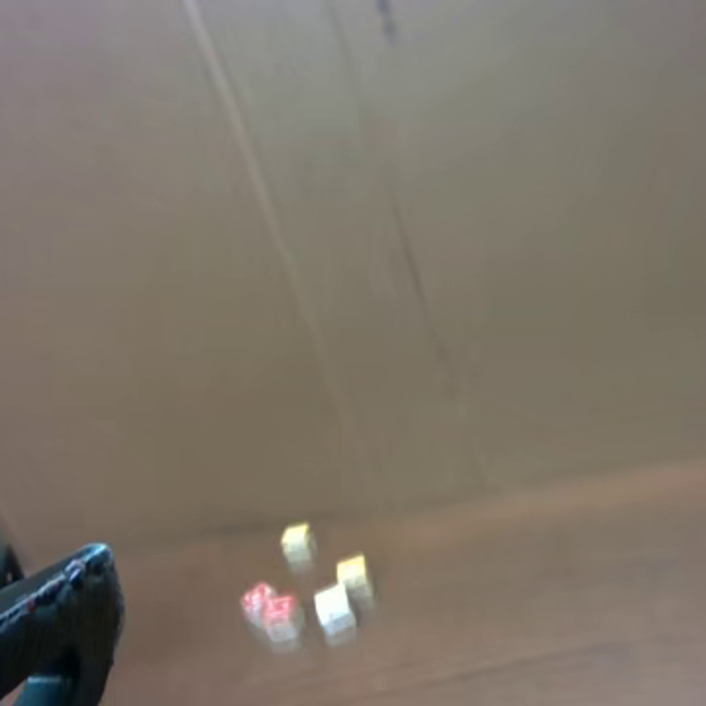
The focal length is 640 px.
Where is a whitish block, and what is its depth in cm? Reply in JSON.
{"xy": [336, 616], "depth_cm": 61.0}
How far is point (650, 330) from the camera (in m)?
0.67
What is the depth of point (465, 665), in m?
0.53
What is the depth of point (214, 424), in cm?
83.5
